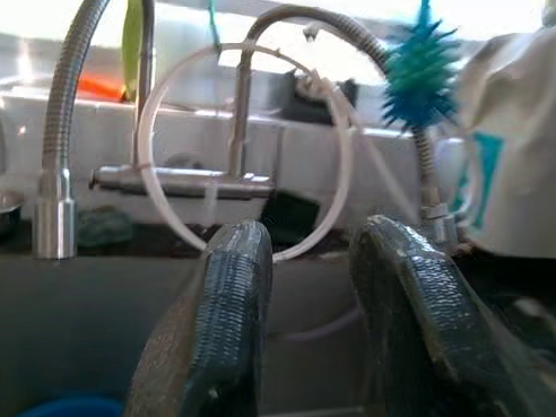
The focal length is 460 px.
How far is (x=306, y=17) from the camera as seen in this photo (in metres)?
0.386

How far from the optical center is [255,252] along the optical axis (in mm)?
84

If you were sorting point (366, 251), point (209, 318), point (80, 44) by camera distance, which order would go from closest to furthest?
point (209, 318) → point (366, 251) → point (80, 44)

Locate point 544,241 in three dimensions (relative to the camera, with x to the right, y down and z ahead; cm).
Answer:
(25.7, 3.2, 43.2)

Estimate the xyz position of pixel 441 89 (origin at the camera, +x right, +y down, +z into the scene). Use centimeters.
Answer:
(11.8, -8.5, 32.4)

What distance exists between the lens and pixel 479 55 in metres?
0.451

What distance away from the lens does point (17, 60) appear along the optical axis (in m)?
0.473

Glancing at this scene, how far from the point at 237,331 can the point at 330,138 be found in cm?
47.2

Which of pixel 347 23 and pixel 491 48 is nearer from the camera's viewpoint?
pixel 347 23

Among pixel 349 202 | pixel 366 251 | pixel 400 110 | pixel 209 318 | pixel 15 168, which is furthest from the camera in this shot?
pixel 349 202

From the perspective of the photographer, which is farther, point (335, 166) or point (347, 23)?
point (335, 166)

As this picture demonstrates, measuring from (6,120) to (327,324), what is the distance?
1.289ft

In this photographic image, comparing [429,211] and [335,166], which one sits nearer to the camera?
[429,211]

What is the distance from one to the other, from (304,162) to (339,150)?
42 millimetres

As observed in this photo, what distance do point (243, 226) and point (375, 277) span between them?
0.030 metres

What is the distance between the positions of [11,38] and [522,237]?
56.1 centimetres

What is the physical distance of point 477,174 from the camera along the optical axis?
1.500ft

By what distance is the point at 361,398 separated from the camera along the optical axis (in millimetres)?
562

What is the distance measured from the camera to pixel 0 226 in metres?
0.418

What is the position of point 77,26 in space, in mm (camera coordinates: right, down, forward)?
(-125, -113, 280)

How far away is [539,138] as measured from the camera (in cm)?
41.9

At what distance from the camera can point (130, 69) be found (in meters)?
0.435

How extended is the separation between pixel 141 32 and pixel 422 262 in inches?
15.56
